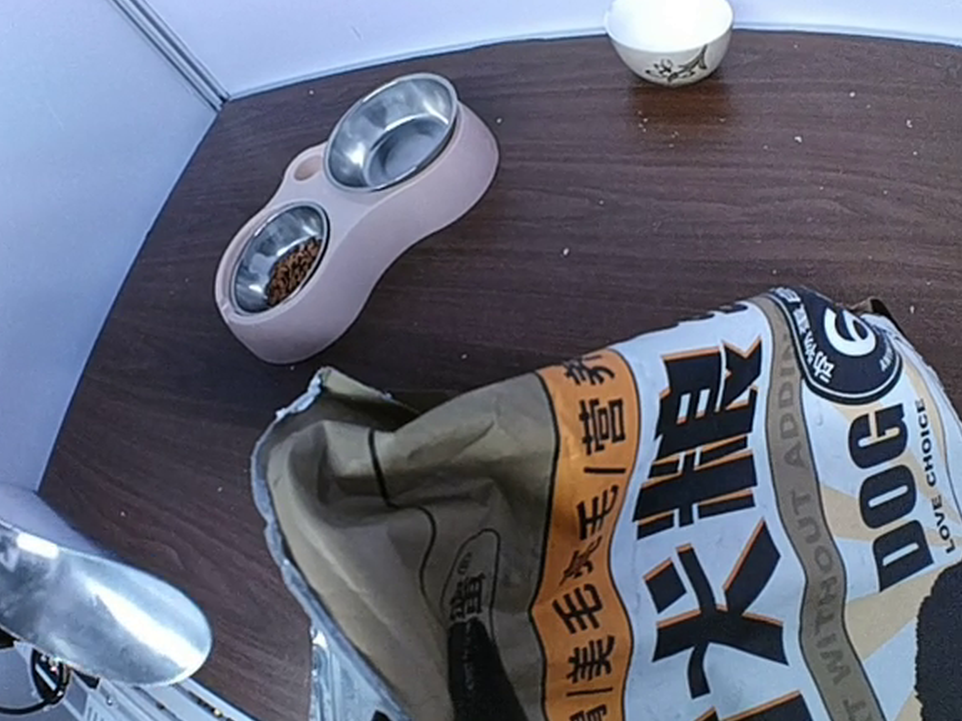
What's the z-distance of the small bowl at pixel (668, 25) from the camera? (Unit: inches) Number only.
17.7
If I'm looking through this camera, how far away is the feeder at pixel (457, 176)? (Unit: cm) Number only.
46.8
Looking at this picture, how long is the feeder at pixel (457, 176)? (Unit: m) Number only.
0.281
